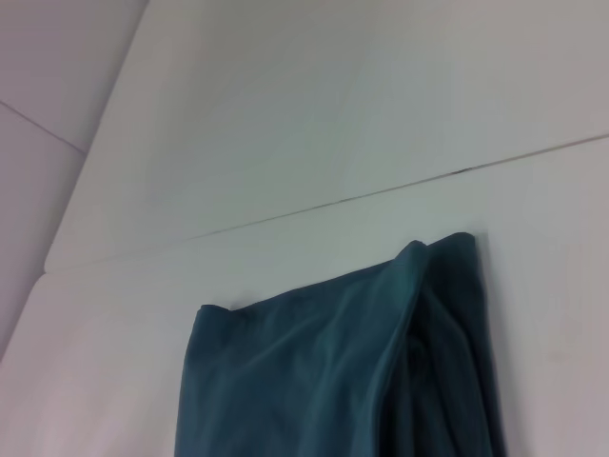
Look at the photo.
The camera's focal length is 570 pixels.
- What's the z-distance of point (77, 53) from the camera, in inches?
- Roughly 39.3 in.
- Please report the distance between the lens and point (343, 242). (Unit: inches)
- Around 19.4 in.
- Please tell me the depth of point (168, 180) as seen from the camera. (Unit: inches)
- Depth: 29.6 in.
- If I'm looking through this camera, how far away is point (483, 391), in inches?
- Looks like 13.7 in.
- If I'm looking through this camera, how far away is point (315, 307), in inches?
- Depth: 18.8 in.
- What's the z-distance of point (258, 304) from the camera, in inches?
- It's 20.7 in away.
- Please tell me the depth of point (291, 81) as seen from the camera. (Unit: inches)
- Looks like 26.3 in.
